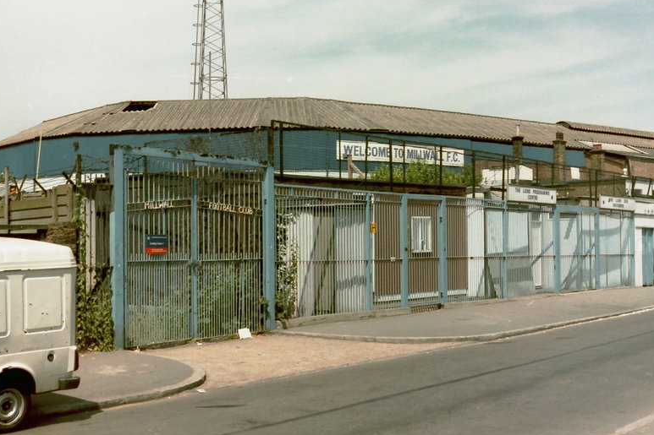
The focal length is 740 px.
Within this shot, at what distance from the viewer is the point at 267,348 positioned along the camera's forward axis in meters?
14.0

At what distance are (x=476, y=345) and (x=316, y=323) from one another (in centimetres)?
413

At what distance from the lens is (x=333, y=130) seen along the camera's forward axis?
1836 cm

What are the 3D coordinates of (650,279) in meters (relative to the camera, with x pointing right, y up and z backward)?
(14.20, -2.71, -32.65)

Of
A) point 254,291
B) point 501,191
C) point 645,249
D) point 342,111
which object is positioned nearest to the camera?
point 254,291

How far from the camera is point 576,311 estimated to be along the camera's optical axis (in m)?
20.8

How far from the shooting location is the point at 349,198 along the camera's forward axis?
1819cm

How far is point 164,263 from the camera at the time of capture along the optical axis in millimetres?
13793

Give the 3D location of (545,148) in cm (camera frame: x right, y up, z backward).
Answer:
(1828, 581, -6221)

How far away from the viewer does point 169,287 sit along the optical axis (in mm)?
13887

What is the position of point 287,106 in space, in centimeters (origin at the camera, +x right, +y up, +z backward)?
(-287, 807, -5361)

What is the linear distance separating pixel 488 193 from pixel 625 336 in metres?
10.2

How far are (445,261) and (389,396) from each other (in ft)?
39.9

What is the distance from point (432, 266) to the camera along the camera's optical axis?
68.6 ft

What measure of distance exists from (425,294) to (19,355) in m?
14.1

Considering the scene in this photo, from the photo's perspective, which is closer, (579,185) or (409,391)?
(409,391)

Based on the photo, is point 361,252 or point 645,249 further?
point 645,249

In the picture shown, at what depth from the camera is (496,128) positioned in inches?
2444

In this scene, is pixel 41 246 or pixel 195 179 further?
pixel 195 179

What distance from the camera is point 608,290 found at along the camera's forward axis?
1119 inches

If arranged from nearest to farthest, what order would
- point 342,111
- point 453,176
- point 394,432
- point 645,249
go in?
point 394,432 < point 645,249 < point 453,176 < point 342,111

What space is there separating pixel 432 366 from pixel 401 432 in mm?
4643

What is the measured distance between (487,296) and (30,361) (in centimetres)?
1731
